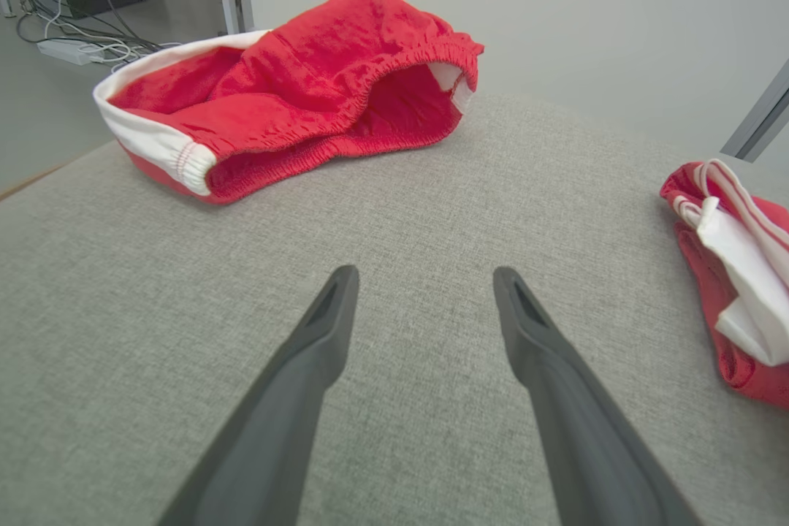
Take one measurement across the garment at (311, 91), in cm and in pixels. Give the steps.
Physical span ≈ 20.3 cm
Opposite edges: (123, 146), (477, 43)
Apparent span = sqrt((477 - 123)^2 + (146 - 43)^2) = 369 px
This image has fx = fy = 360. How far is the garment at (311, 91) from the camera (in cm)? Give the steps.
Distance = focal length * physical span / apparent span = 360 * 20.3 / 369 = 19.8 cm
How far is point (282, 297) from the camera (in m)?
0.161
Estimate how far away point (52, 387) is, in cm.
12.8
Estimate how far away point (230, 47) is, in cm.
24.6
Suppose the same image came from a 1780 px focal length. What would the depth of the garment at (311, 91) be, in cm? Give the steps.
Distance = focal length * physical span / apparent span = 1780 * 20.3 / 369 = 97.9 cm
